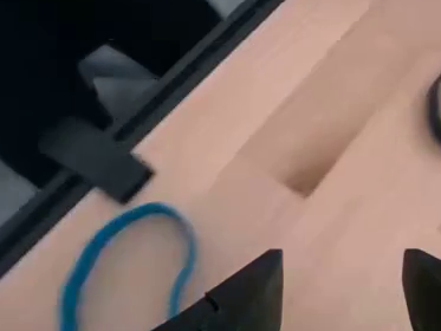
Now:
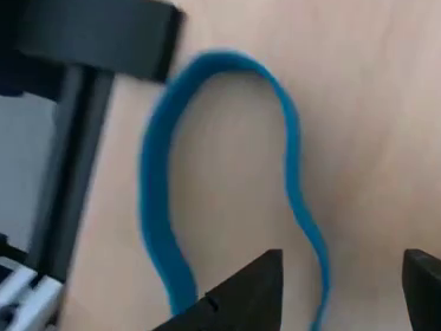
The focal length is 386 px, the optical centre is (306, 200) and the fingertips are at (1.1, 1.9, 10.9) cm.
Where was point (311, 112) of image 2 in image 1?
[207, 256]
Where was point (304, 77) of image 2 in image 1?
[211, 233]
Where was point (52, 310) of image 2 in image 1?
out of view
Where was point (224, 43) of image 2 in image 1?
[169, 199]
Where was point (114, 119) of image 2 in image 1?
[74, 214]
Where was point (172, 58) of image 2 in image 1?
[135, 193]
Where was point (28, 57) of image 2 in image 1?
[41, 153]
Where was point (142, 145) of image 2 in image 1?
[93, 236]
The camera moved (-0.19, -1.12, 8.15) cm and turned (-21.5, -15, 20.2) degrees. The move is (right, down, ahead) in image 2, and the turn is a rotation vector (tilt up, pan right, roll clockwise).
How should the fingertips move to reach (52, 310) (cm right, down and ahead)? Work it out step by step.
Match in image 1: out of view, so can't triangulate
Depth ≈ 14.2 cm
Right of the camera = (x - centre x) × depth / focal length = (52 - 306) × 14.2 / 386 = -9.3 cm
Down from the camera = (y - centre y) × depth / focal length = (310 - 200) × 14.2 / 386 = 4.0 cm
Offset = (right, down, depth) - fingertips = (-9.3, 4.0, 14.2) - (1.1, 1.9, 10.9) = (-10.4, 2.1, 3.3) cm
Between the fingers? no
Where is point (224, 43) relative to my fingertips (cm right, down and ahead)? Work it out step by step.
Match in image 1: (169, 199)
Lens distortion: small
With the camera's turn undone = (169, 199) rotated by (21.5, 15, -20.2) degrees = (253, 85)
Disparity in y = 85 - 43 = 42 px
Pixels from centre = 85 - 200 = -115 px
Depth = (focal length × move down - pixels from centre × move ahead) / disparity = (386 × (-1.12) - (-115) × 8.15) / 42 = (-432.32 - (-937.25)) / 42 = 504.93 / 42 = 12.0 cm
Right of the camera = (x - centre x) × depth / focal length = (224 - 306) × 12.0 / 386 = -2.5 cm
Down from the camera = (y - centre y) × depth / focal length = (43 - 200) × 12.0 / 386 = -4.9 cm
Offset = (right, down, depth) - fingertips = (-2.5, -4.9, 12.0) - (1.1, 1.9, 10.9) = (-3.6, -6.8, 1.1) cm
Between the fingers? no
